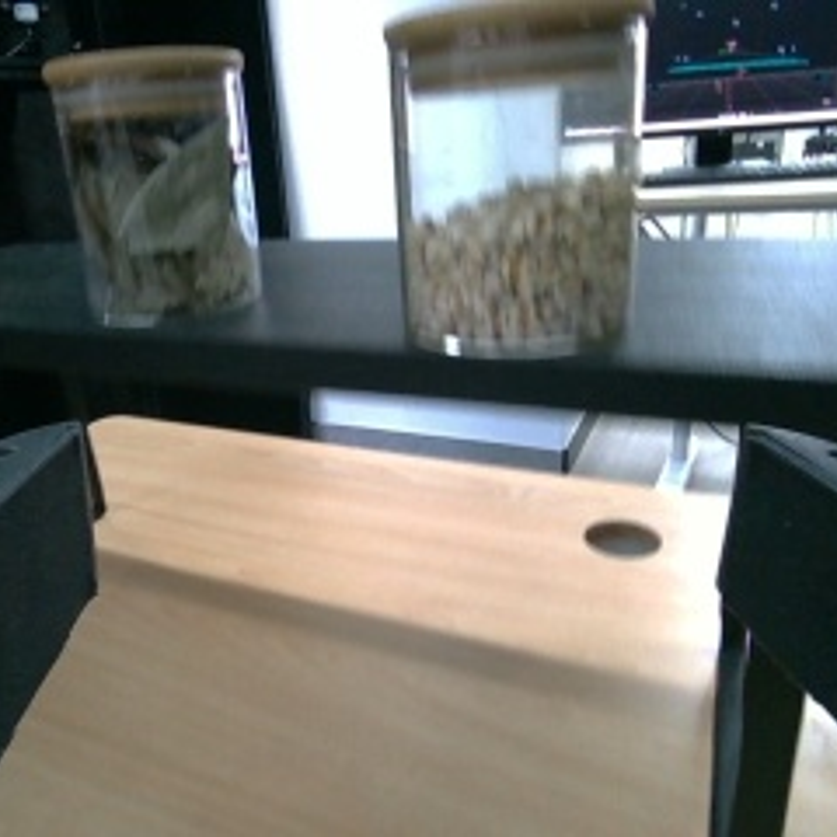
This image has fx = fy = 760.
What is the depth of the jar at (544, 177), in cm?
19.9
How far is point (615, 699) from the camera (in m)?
0.378
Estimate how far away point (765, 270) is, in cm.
26.5
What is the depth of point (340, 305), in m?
0.266
